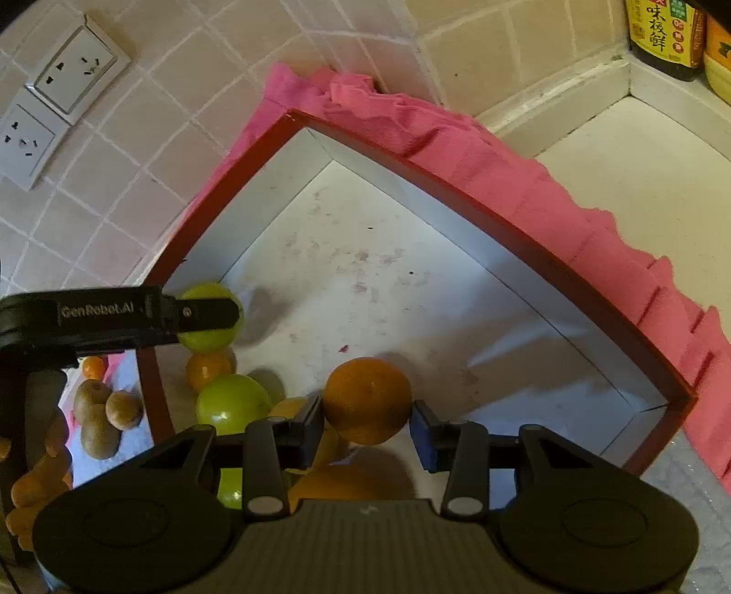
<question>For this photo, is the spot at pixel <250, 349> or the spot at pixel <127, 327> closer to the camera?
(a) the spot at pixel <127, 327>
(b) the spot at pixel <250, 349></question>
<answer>(a) the spot at pixel <127, 327></answer>
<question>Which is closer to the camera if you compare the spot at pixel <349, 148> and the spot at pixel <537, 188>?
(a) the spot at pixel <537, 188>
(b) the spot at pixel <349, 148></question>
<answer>(a) the spot at pixel <537, 188></answer>
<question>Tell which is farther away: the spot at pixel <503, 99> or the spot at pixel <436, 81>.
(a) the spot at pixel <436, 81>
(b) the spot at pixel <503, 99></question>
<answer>(b) the spot at pixel <503, 99></answer>
